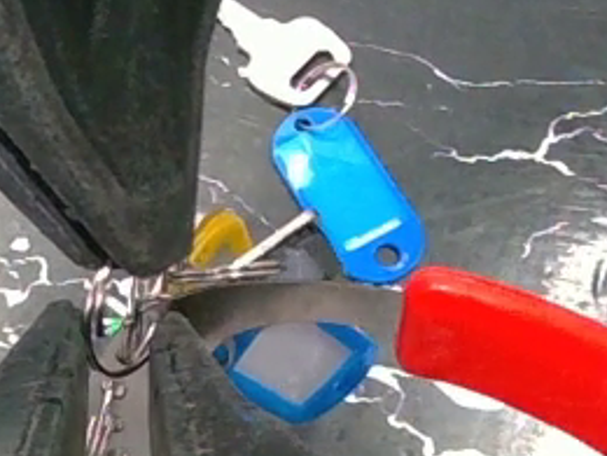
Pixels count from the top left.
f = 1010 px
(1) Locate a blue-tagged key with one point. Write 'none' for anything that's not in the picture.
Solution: [346, 195]
